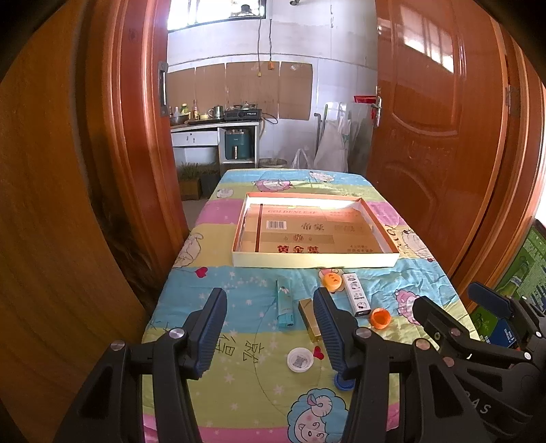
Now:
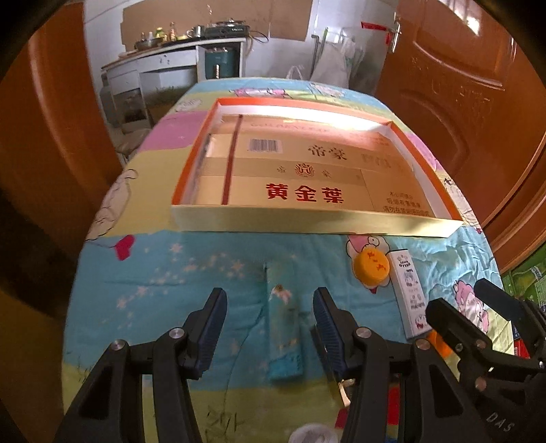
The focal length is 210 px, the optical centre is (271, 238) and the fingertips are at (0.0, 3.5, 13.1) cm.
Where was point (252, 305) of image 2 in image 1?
[270, 297]
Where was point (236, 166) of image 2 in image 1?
[261, 237]
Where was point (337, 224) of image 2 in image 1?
[314, 263]
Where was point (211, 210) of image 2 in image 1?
[250, 256]
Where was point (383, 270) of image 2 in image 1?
[337, 281]
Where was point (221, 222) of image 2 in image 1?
[255, 262]
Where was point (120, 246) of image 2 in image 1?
[199, 271]
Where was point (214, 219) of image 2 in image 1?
[251, 261]
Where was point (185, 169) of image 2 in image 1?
[236, 236]
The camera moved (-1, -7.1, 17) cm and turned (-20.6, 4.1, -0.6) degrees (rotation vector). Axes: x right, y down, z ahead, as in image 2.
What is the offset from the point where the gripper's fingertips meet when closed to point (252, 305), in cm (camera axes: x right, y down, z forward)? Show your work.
Match in image 1: (270, 297)
Lens distortion: small
With the camera's turn undone = (270, 297) rotated by (20.6, -4.1, 0.6) degrees = (255, 220)
Parallax in y = 220 - 305 = -85 px
Pixels from centre = 220 - 238 = -18 px
Depth = (focal length * move down - pixels from centre * move ahead) / parallax = (210 * (-7.1) - (-18) * 17) / (-85) = (-1491 - (-306)) / (-85) = -1185 / (-85) = 13.9 cm
Right of the camera ~ -1.3 cm
Down from the camera ~ 4.6 cm
From the fingertips = (right, down, depth) - fingertips = (-1.3, 4.6, 13.9) - (0.0, 3.5, 13.1) = (-1.3, 1.1, 0.8) cm
Between the fingers? maybe
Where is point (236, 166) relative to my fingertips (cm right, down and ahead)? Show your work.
Match in image 1: (261, 237)
Lens distortion: too large to triangulate
Depth ~ 20.6 cm
Right of the camera ~ -3.6 cm
Down from the camera ~ -7.4 cm
From the fingertips = (right, down, depth) - fingertips = (-3.6, -7.4, 20.6) - (0.0, 3.5, 13.1) = (-3.6, -10.9, 7.5) cm
Between the fingers? no
